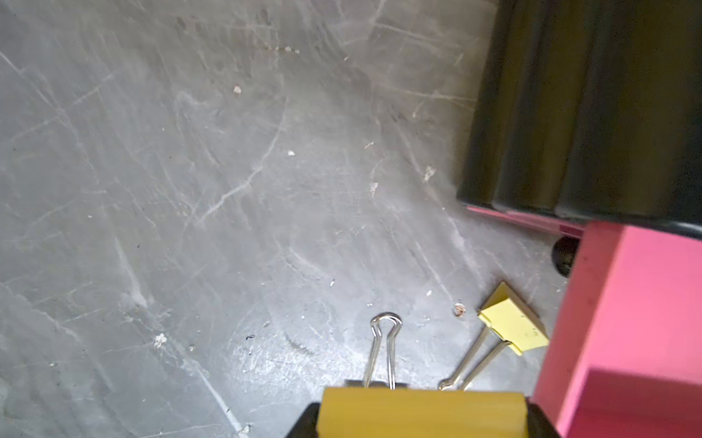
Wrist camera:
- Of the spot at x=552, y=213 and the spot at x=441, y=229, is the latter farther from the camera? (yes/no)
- Yes.
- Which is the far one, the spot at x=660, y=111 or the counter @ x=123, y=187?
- The counter @ x=123, y=187.
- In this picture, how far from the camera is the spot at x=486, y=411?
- 0.071 m.
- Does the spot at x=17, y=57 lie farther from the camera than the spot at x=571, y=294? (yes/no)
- Yes.
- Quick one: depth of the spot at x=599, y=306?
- 0.115 m.
